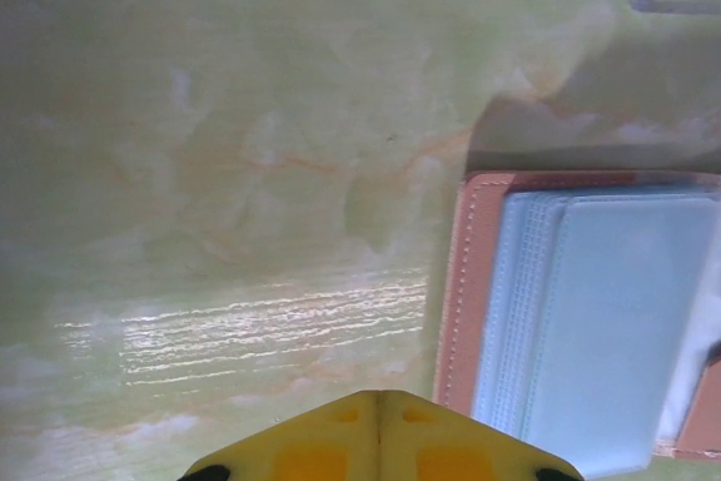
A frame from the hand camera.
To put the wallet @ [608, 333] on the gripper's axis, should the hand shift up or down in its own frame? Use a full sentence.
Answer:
For pointing at the wallet @ [608, 333], the required vertical shift in gripper coordinates is down.
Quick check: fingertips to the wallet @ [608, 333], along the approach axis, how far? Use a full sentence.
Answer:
The along-axis distance from the fingertips to the wallet @ [608, 333] works out to 4.5cm.
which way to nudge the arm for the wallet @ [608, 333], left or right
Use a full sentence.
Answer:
With respect to the fingers, the wallet @ [608, 333] is located on the right.
